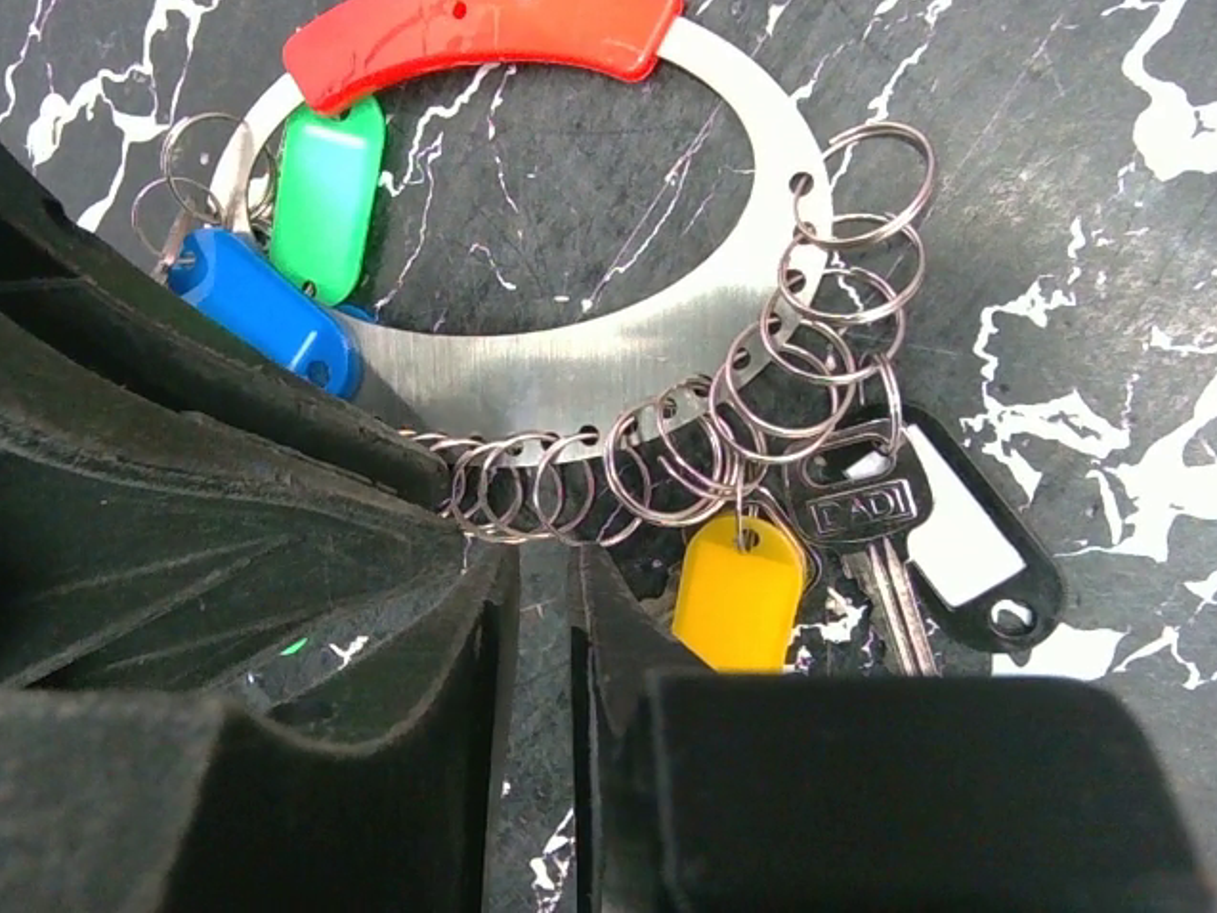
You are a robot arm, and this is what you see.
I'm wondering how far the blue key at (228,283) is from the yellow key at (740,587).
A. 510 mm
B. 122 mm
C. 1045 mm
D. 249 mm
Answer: B. 122 mm
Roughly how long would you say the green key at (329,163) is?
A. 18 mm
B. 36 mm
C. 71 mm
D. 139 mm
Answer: B. 36 mm
